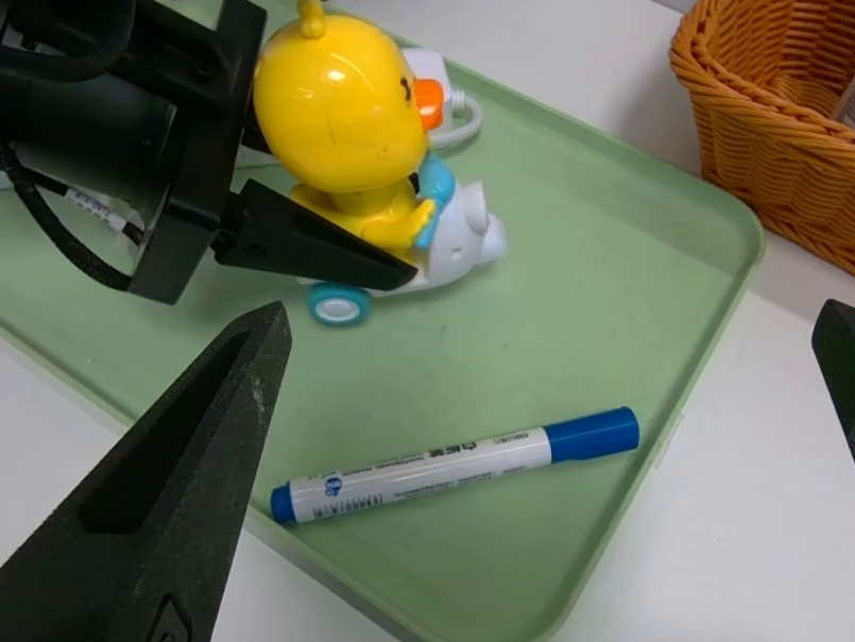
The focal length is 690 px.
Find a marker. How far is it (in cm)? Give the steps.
Position in the image: (452, 462)
Edge pixels: (270, 507), (639, 427)
Size in the image = sqrt((639 - 270)^2 + (507 - 427)^2) = 378 px
Actual size ≈ 14.5 cm
Depth = focal length * actual size / size in the image = 690 * 14.5 / 378 = 26.5 cm
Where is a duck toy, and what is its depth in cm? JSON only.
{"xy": [353, 141], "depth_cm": 22.1}
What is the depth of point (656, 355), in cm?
31.6
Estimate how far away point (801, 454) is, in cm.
29.6
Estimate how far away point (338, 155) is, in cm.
22.3
